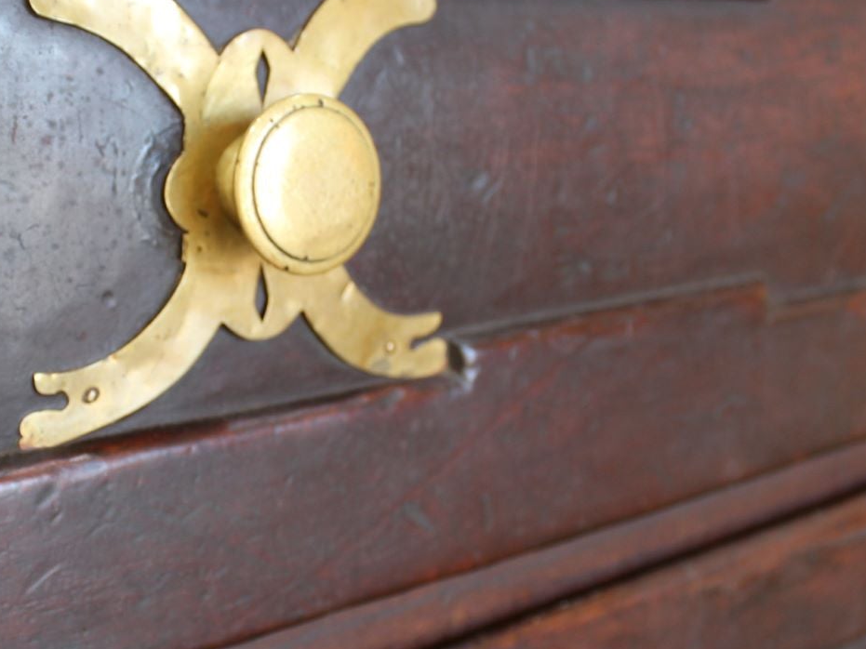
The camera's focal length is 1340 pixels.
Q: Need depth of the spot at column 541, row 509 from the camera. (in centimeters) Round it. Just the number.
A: 38
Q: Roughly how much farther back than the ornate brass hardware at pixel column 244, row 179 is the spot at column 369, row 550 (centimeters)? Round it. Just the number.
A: 6
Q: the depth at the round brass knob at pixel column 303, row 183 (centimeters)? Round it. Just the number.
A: 29
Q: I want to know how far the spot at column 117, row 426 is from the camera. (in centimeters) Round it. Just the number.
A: 31
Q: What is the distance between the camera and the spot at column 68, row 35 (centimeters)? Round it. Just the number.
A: 29
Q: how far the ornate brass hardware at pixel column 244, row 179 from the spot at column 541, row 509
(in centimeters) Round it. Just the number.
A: 15
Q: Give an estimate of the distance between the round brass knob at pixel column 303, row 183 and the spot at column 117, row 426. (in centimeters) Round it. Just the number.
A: 7
